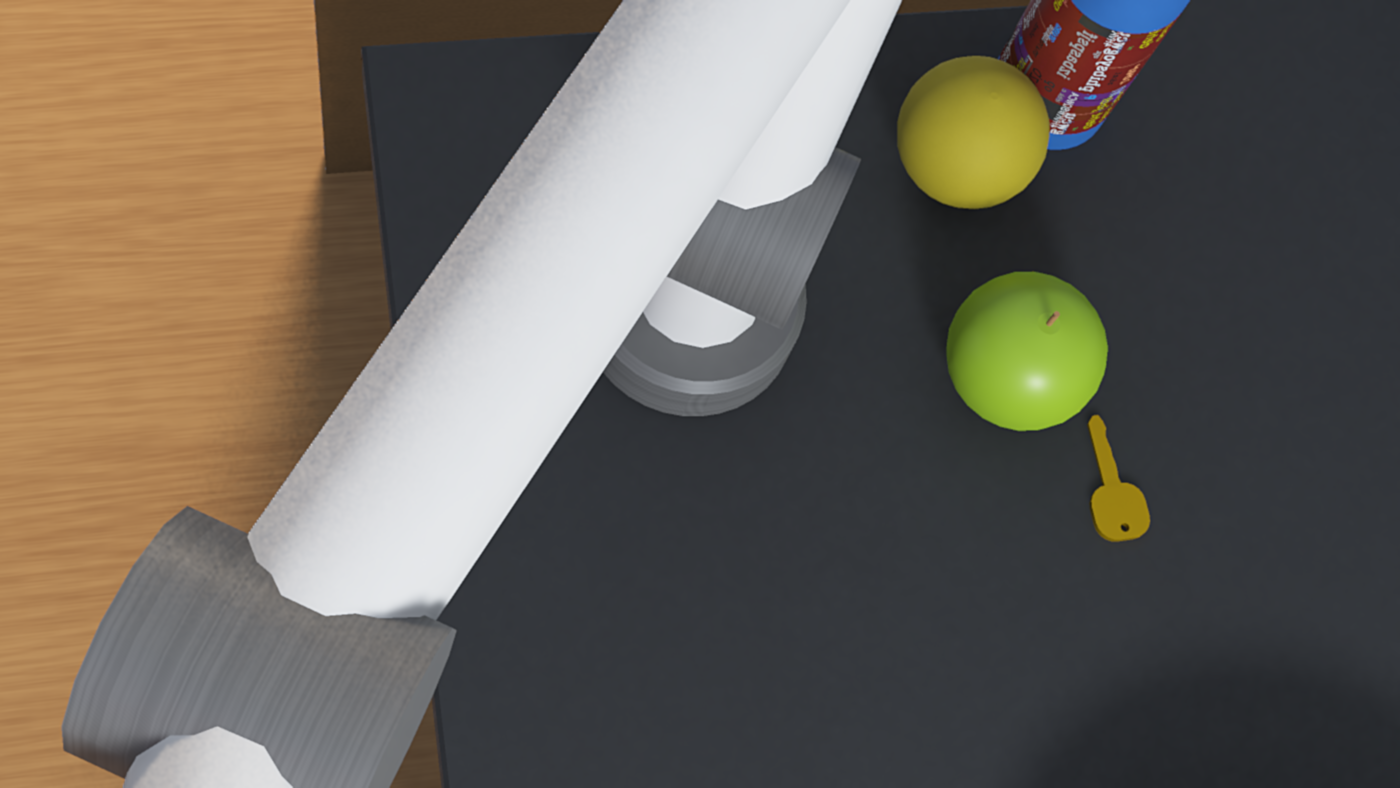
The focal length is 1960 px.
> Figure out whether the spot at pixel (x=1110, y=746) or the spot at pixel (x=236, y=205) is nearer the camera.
the spot at pixel (x=1110, y=746)
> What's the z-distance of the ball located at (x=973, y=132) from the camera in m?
0.831 meters
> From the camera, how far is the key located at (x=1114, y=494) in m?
0.846 meters
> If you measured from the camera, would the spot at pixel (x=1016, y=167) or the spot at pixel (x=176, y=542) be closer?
the spot at pixel (x=176, y=542)
